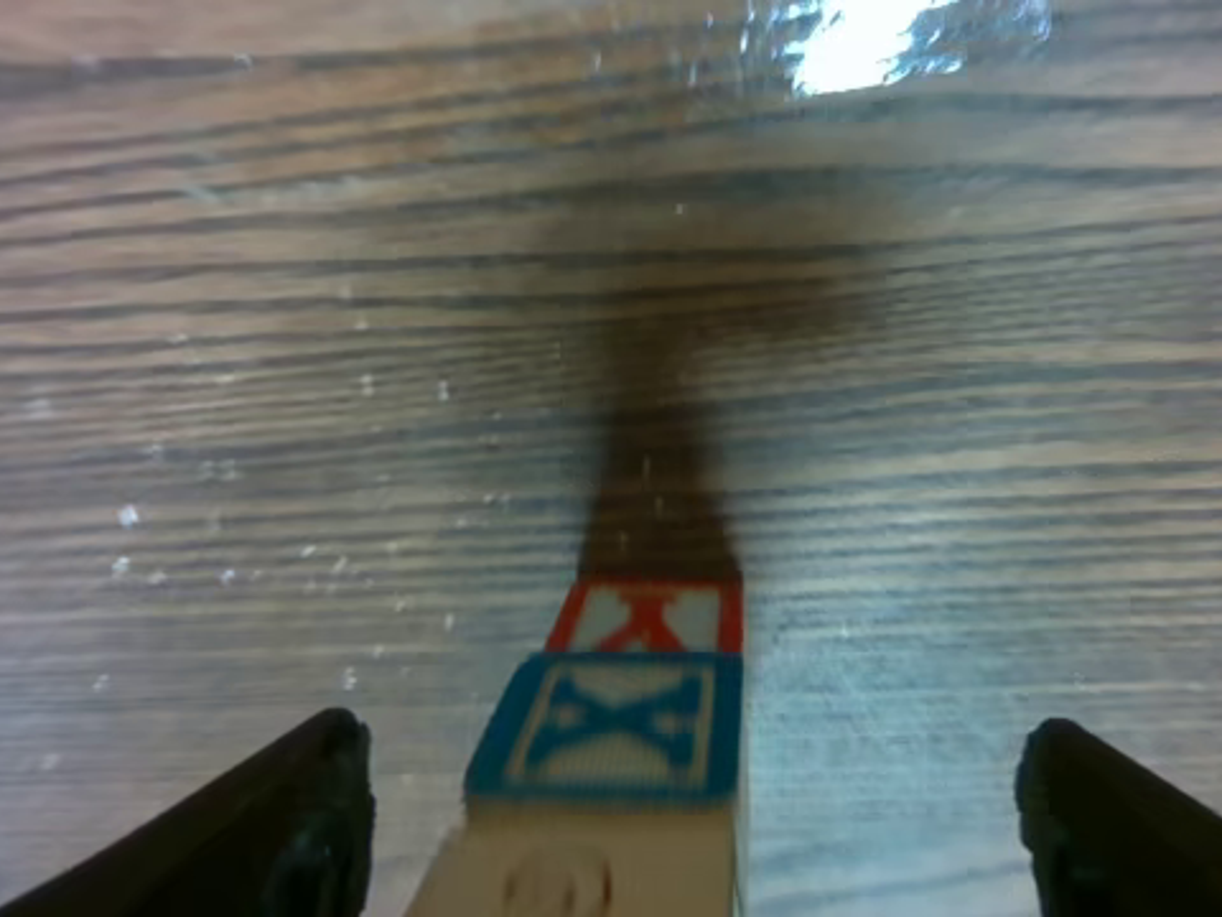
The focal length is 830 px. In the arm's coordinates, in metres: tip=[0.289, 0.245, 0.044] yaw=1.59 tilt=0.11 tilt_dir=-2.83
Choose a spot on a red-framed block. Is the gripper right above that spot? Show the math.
Red-framed block: pixel (630, 615)
Spot straight below the gripper: (714, 758)
Gap right in the image ≈ -0.015 m
Gap up in the image ≈ -0.004 m
Image right, in the arm's axes = (cos(yaw), sin(yaw)) = (cos(1.59), sin(1.59)) = (-0.019, 1.000)
Image up, in the arm's axes = (-sin(yaw), cos(yaw)) = (-1.000, -0.019)
Move = gap right × image right + gap up × image up = -0.015 × (-0.019, 1.000) + (-0.004) × (-1.000, -0.019) = (0.004, -0.015) m
Target = tip + move = (0.289, 0.245) + (0.004, -0.015) = (0.293, 0.230) m
Length of the move = √(0.004² + (-0.015)²) = 0.016 m
Lined up (within 0.02 m)? 0.016 < 0.02, so yes
